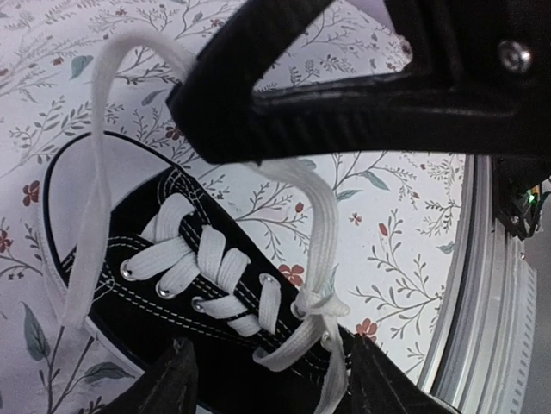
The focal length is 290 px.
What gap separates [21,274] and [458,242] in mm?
334

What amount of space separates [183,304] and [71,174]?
0.079 meters

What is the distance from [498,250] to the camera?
0.844 ft

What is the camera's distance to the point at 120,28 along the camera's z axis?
223 millimetres

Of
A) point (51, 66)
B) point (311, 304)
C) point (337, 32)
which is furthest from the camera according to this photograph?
point (337, 32)

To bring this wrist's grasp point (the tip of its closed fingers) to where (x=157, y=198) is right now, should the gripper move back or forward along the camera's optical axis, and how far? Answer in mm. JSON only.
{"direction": "forward", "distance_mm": 25}

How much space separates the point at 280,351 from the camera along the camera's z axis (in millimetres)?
98

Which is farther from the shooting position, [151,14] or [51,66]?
[151,14]

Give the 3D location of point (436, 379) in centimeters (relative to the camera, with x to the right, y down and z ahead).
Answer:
(12.3, 13.2, 16.9)

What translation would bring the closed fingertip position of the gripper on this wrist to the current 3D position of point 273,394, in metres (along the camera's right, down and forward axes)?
(0.000, 0.032, 0.017)

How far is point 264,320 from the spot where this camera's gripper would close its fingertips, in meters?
0.013

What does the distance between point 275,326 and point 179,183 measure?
0.077 metres

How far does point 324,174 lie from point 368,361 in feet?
0.523

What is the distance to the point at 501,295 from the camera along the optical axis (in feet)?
0.749

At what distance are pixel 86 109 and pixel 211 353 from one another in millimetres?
181

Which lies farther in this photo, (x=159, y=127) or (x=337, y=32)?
(x=337, y=32)

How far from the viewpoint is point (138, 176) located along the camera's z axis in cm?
12.2

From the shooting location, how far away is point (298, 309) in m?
0.105

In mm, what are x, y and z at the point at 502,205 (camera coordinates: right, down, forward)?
(283, 3, 287)

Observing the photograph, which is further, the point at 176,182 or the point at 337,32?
the point at 337,32

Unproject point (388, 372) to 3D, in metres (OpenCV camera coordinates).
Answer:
(0.031, 0.045, 0.066)

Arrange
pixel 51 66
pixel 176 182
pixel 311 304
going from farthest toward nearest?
pixel 51 66 > pixel 176 182 > pixel 311 304

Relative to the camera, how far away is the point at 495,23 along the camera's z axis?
0.034m

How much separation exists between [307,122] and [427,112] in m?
0.022

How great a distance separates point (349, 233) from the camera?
0.200 meters

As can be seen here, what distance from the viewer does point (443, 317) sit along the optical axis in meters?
0.194

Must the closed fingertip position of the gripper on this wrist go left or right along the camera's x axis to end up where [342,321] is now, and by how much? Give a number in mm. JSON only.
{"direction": "right", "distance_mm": 42}
